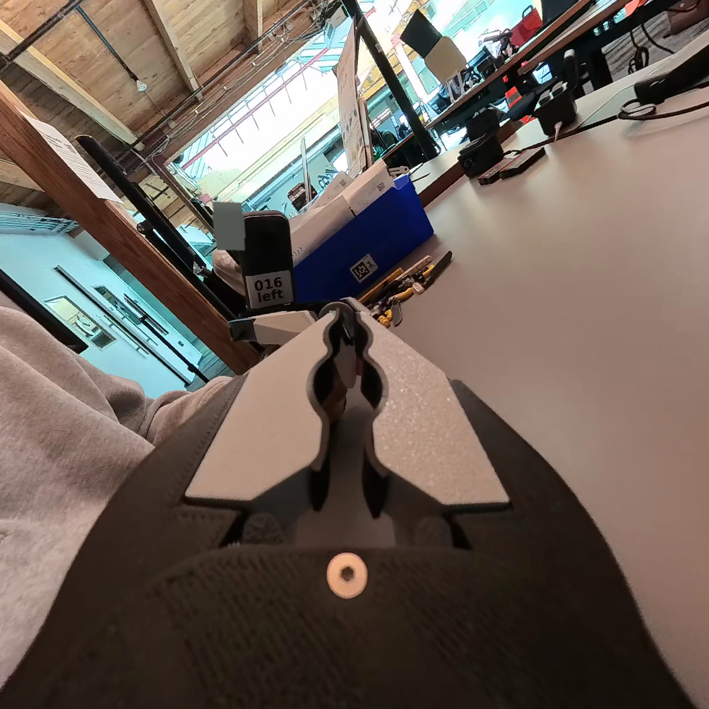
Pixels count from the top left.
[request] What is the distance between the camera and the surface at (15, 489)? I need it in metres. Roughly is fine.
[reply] 0.21
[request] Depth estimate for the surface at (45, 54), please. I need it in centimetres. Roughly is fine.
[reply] 300
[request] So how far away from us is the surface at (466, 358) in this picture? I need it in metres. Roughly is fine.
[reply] 0.26
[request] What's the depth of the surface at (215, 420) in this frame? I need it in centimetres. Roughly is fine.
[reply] 8
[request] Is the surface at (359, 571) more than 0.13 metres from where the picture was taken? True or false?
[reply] false
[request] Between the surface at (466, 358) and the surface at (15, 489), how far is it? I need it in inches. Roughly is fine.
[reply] 12
